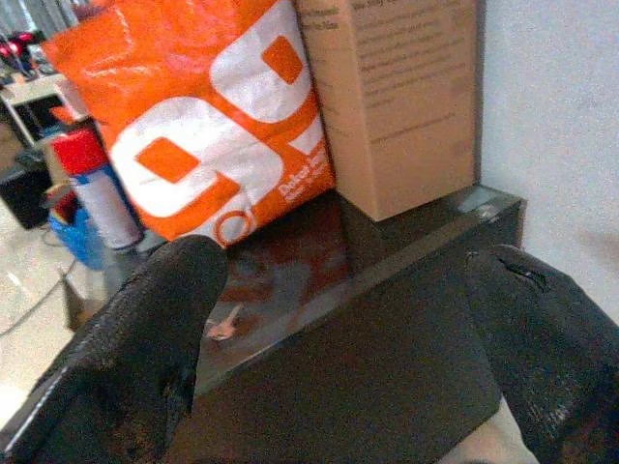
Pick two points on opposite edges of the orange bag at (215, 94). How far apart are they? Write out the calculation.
Physical span ~ 30.1 cm
Edge pixels: (108, 156), (303, 44)
Span in pixels = sqrt((303 - 108)**2 + (156 - 44)**2) = 225 px
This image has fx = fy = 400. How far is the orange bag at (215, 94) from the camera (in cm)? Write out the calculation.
Depth = focal length * physical span / span in pixels = 400 * 30.1 / 225 = 53.5 cm
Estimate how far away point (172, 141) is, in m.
0.492
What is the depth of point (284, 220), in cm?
62.0
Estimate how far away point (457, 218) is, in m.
0.544
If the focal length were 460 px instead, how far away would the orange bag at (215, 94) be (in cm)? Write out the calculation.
Depth = focal length * physical span / span in pixels = 460 * 30.1 / 225 = 61.5 cm
